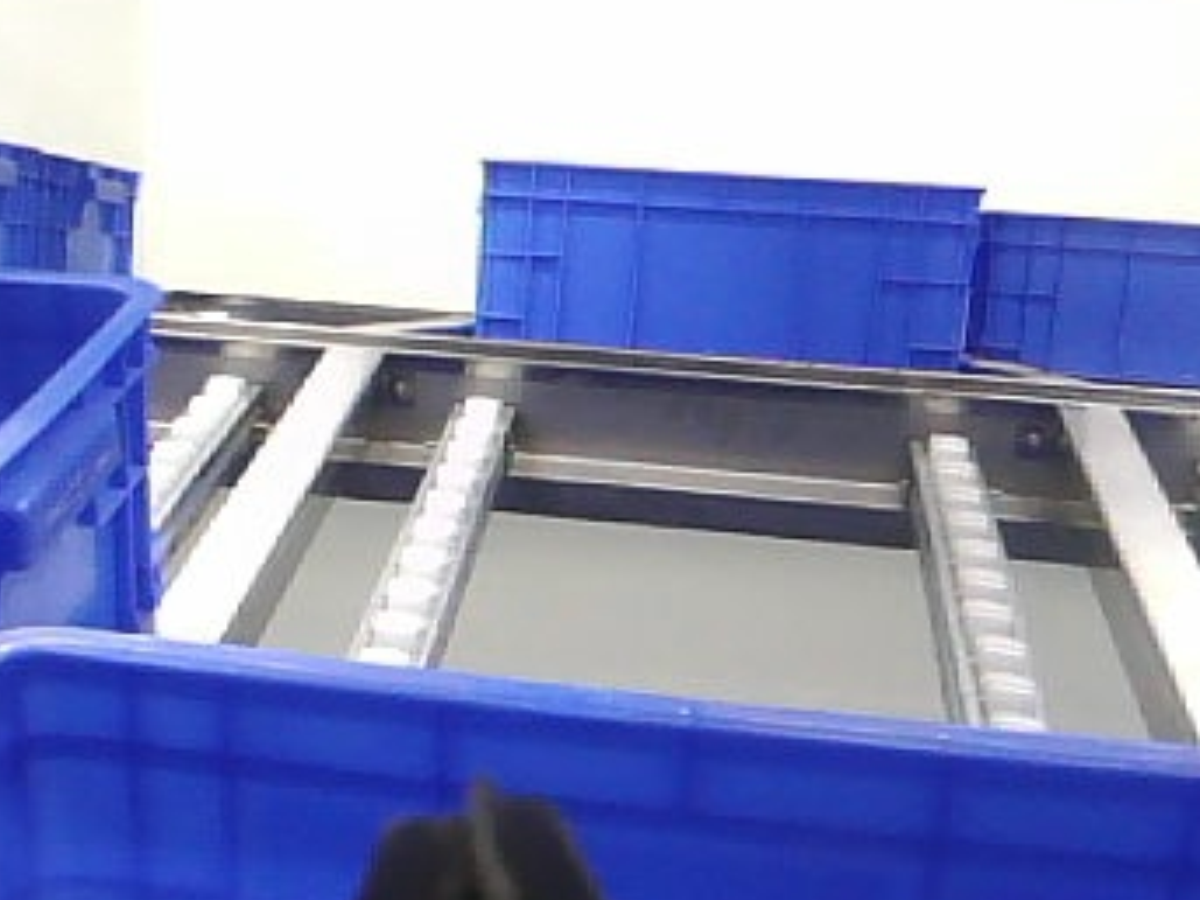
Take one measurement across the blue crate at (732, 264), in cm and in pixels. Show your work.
Real span: about 40.0 cm
Edges: (480, 250), (969, 279)
Apparent span = sqrt((969 - 480)^2 + (279 - 250)^2) = 490 px
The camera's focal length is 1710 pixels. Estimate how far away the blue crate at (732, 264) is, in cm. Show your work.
Depth = focal length * real span / apparent span = 1710 * 40.0 / 490 = 139.6 cm
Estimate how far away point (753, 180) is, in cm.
139.9
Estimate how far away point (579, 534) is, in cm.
107.6
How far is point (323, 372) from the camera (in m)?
1.096
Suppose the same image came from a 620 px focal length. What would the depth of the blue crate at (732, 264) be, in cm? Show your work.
Depth = focal length * real span / apparent span = 620 * 40.0 / 490 = 50.6 cm
